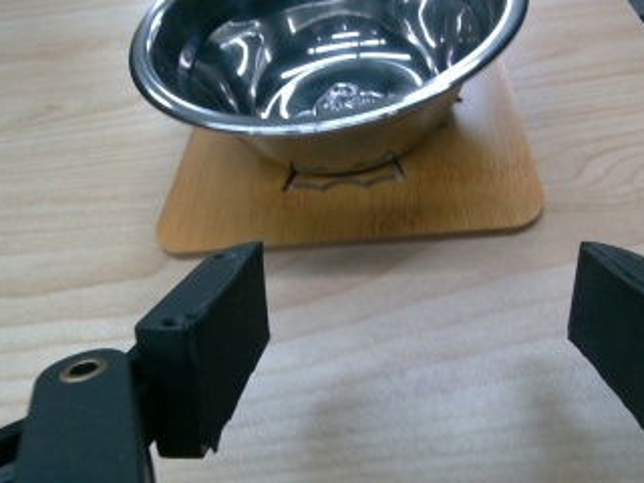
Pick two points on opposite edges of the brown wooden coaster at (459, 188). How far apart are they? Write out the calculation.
True size ≈ 14.1 cm
Opposite edges: (160, 221), (526, 141)
Size in the image = √((526 - 160)² + (221 - 141)²) = 375 px
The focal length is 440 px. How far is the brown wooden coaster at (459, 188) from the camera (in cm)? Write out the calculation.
Distance from the camera = focal length · true size / size in the image = 440 · 14.1 / 375 = 16.5 cm
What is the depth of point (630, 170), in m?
0.156
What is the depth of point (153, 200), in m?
0.176
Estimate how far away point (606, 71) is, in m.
0.188
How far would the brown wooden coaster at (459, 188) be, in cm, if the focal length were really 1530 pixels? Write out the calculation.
Distance from the camera = focal length · true size / size in the image = 1530 · 14.1 / 375 = 57.5 cm
